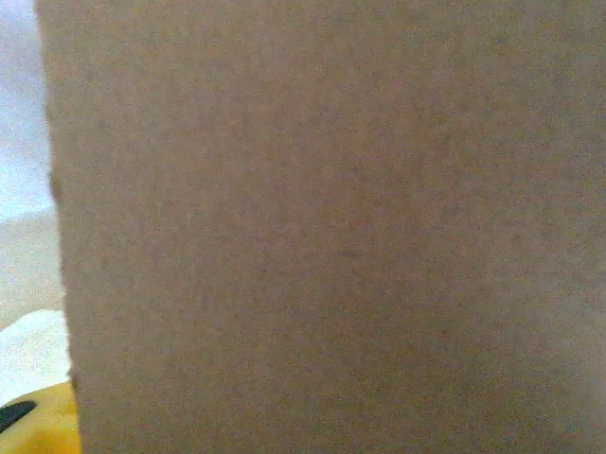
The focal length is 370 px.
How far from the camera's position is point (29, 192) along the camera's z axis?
0.082 metres

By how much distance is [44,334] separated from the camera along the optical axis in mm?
90

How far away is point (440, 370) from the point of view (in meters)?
0.044

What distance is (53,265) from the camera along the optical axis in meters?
0.089

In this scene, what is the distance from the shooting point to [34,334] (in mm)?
88

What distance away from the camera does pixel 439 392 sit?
45 millimetres

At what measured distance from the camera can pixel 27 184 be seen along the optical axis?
0.081 meters
